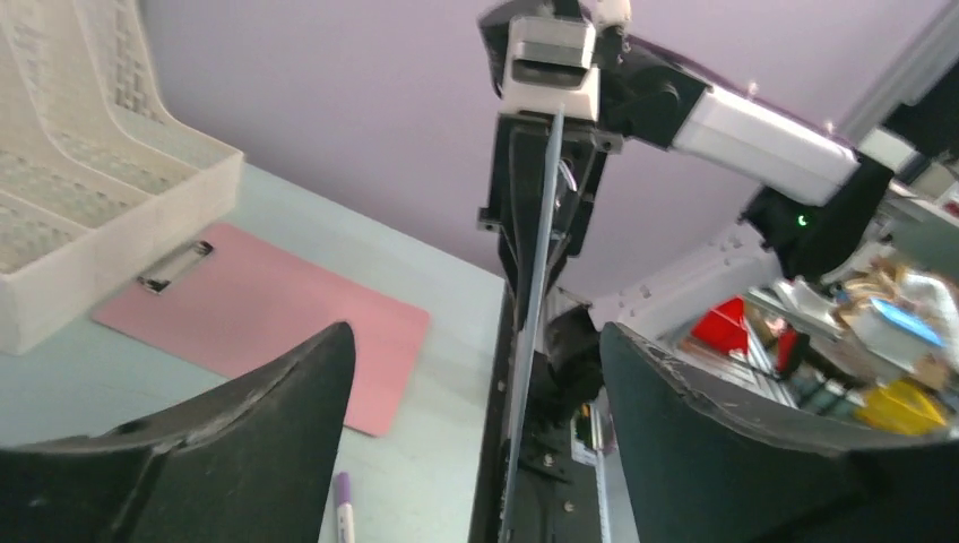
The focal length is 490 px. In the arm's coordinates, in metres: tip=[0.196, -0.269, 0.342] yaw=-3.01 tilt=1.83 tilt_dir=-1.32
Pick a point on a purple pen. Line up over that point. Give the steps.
Purple pen: at (347, 523)
Where the gripper would land: below the picture
Error right in the picture: about 0.014 m
Error up in the picture: about 0.109 m
Picture right, in the arm's axes = (cos(yaw), sin(yaw)) = (cos(-3.01), sin(-3.01)) = (-0.991, -0.131)
Picture up, in the arm's axes = (-sin(yaw), cos(yaw)) = (0.131, -0.991)
Move = error right * picture right + error up * picture up = 0.014 * (-0.991, -0.131) + 0.109 * (0.131, -0.991) = (0.000, -0.110) m
New position = tip + move = (0.196, -0.269) + (0.000, -0.110) = (0.196, -0.379) m
Distance to move = sqrt(0.000^2 + (-0.110)^2) = 0.110 m
Already lined up (within 0.02 m)? 0.110 >= 0.02, so no
